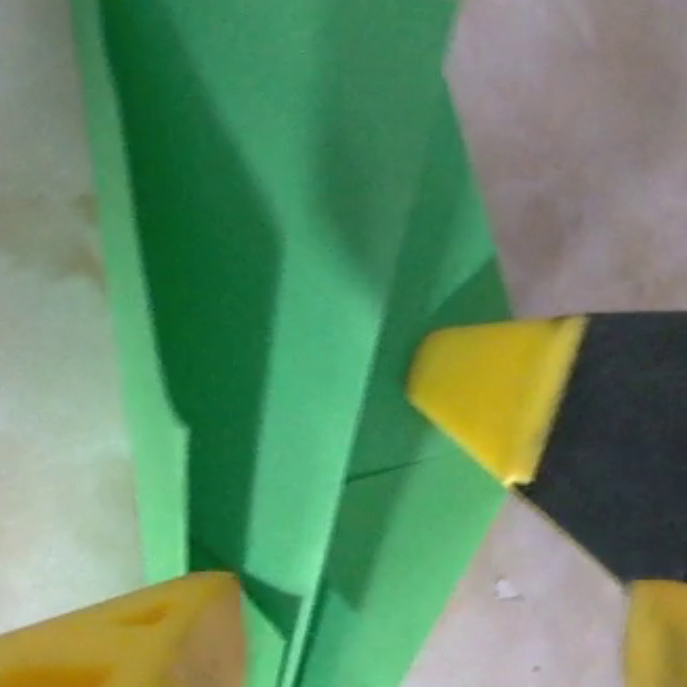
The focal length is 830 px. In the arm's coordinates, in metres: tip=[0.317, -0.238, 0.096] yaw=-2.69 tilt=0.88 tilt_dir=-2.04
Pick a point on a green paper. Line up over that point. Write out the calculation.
Green paper: pixel (272, 227)
Going straight down, the gripper lands at: (166, 523)
Gap right in the picture ≈ 0.007 m
Gap up in the picture ≈ 0.050 m
Picture right, in the arm's axes = (cos(yaw), sin(yaw)) = (cos(-2.69), sin(-2.69)) = (-0.900, -0.436)
Picture up, in the arm's axes = (-sin(yaw), cos(yaw)) = (0.436, -0.900)
Move = gap right * picture right + gap up * picture up = 0.007 * (-0.900, -0.436) + 0.050 * (0.436, -0.900) = (0.015, -0.048) m
Target = tip + move = (0.317, -0.238) + (0.015, -0.048) = (0.332, -0.286) m
Distance to move = sqrt(0.015^2 + (-0.048)^2) = 0.050 m
Lined up before the move (within 0.02 m)? 0.050 >= 0.02, so no
